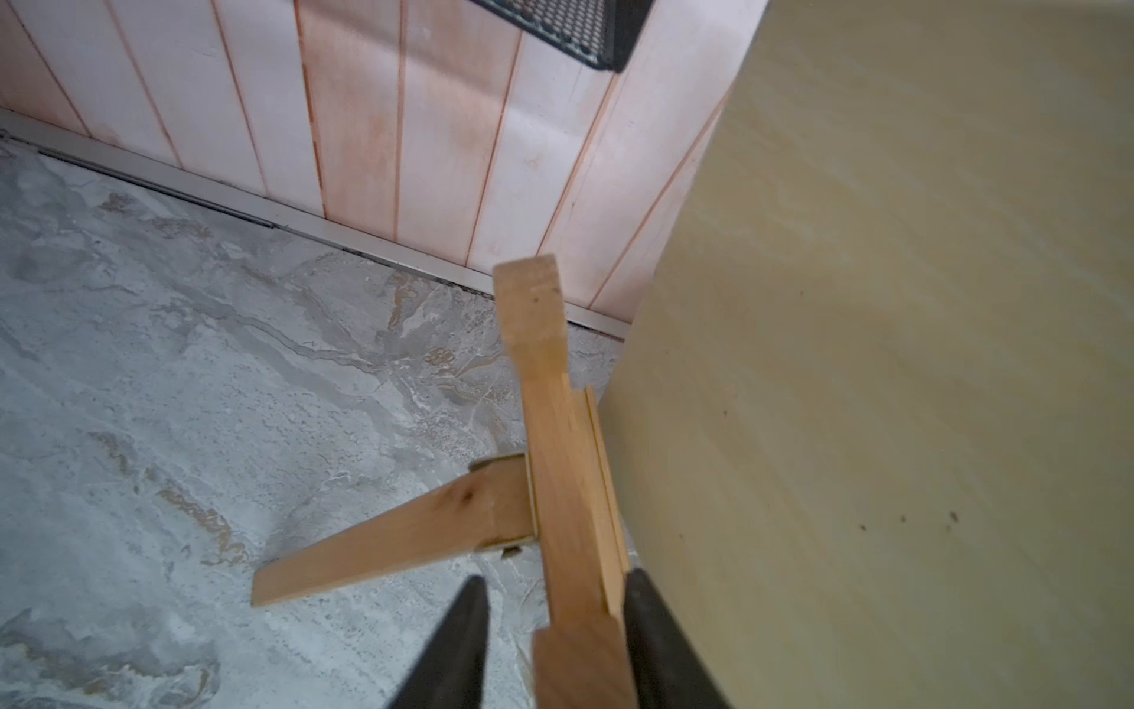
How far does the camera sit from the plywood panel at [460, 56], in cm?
Approx. 25.0 centimeters
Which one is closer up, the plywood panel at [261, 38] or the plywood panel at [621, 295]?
The plywood panel at [261, 38]
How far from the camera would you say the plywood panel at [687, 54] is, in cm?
Approx. 24.2 centimeters
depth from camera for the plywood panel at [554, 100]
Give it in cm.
Approx. 26.9 centimeters
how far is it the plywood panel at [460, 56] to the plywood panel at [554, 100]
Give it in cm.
Approx. 6.4 centimeters
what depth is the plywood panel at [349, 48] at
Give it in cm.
Approx. 25.0 centimeters
